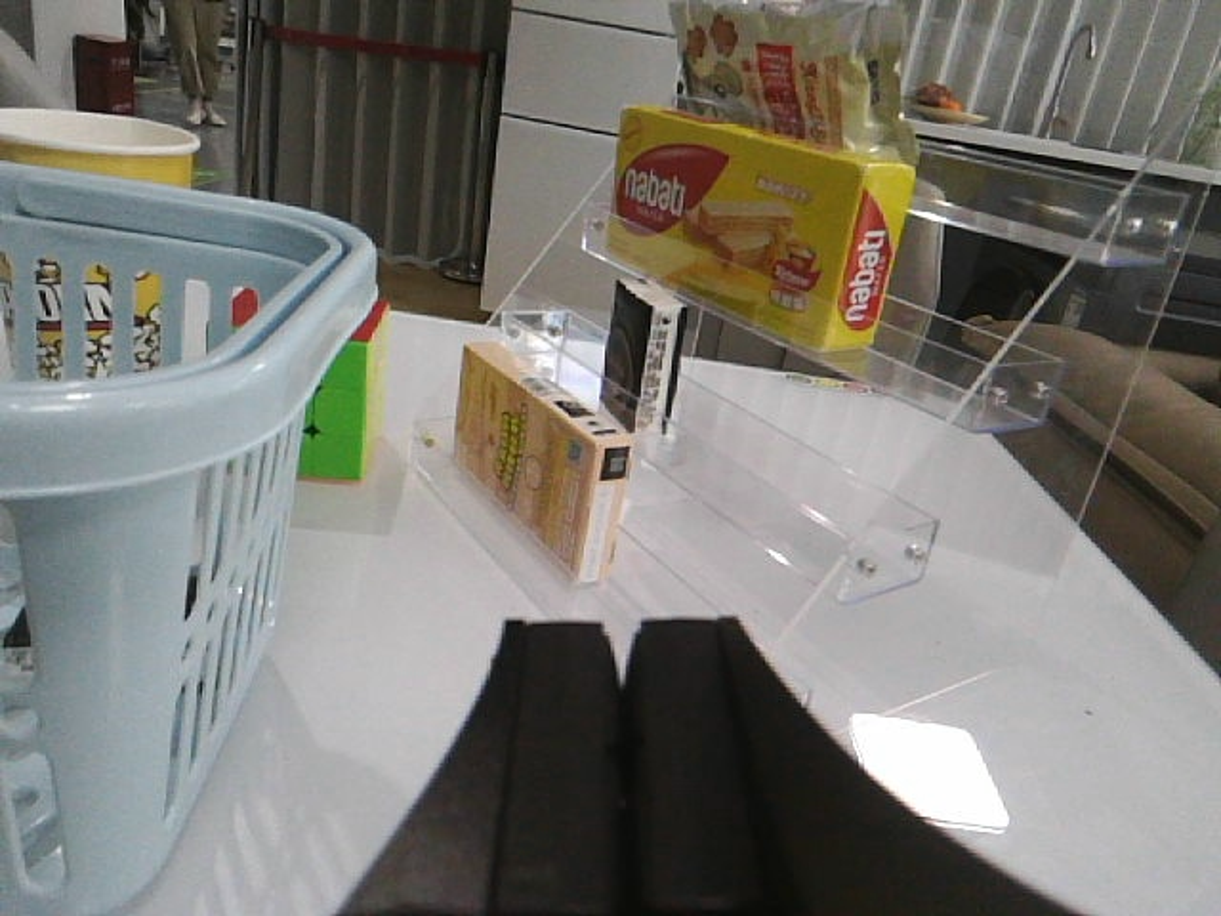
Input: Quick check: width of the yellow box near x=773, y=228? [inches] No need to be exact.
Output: roughly 4 inches
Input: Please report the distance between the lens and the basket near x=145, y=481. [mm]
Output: roughly 201 millimetres
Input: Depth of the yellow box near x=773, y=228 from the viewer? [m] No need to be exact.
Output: roughly 0.47 metres
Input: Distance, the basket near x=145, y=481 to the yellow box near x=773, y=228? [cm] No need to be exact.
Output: roughly 35 centimetres
